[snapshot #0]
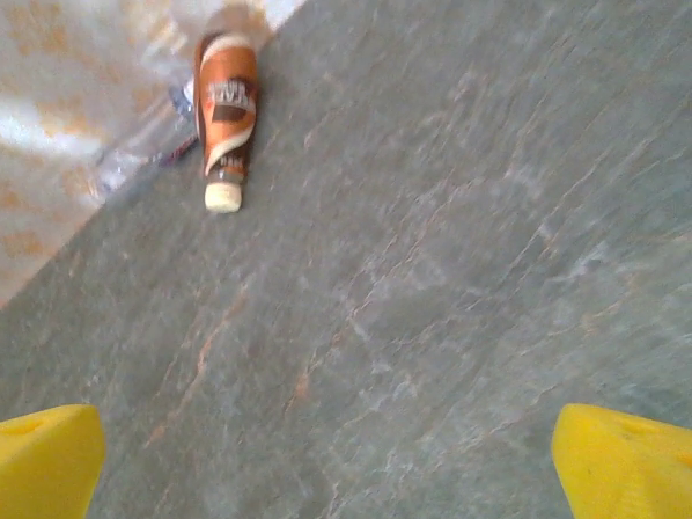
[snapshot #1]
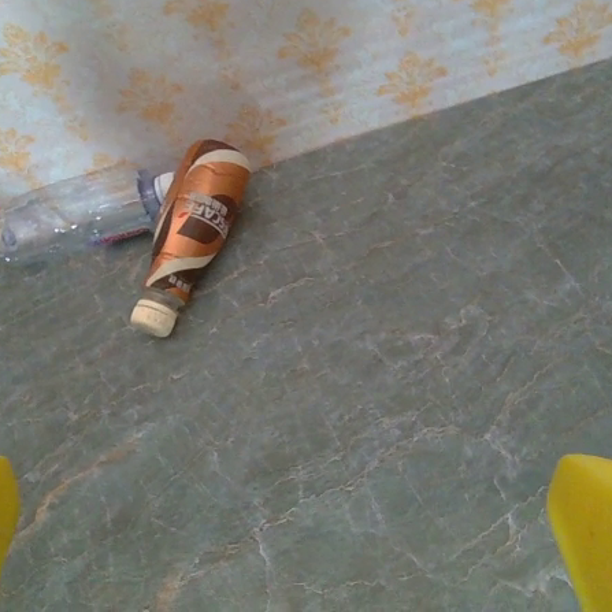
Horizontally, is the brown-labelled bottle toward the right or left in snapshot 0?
left
